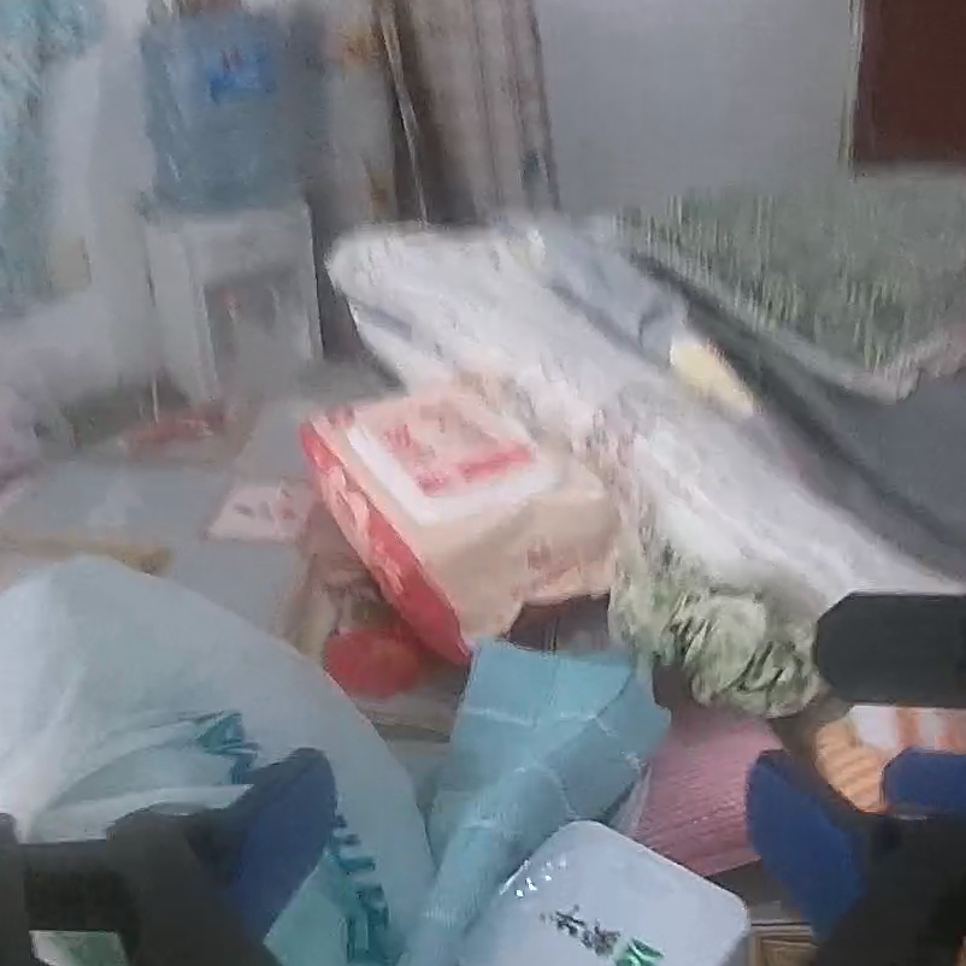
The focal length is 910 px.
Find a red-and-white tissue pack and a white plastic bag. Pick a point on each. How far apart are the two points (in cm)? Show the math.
Red-and-white tissue pack: pixel (459, 493), depth ~ 40.1 cm
White plastic bag: pixel (96, 698), depth ~ 22.8 cm
Offset in the image plane ~ 11.1 cm
Depth offset = 40.1 - 22.8 = 17.3 cm
Distance = sqrt(offset in the image plane**2 + depth offset**2) = sqrt(11.1**2 + 17.3**2) = 20.6 cm
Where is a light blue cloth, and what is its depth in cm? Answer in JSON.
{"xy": [531, 746], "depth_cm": 27.0}
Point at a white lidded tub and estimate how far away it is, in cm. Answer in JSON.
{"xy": [604, 920], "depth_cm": 22.8}
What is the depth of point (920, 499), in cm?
42.0
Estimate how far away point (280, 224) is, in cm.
151.6
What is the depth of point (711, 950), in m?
0.220
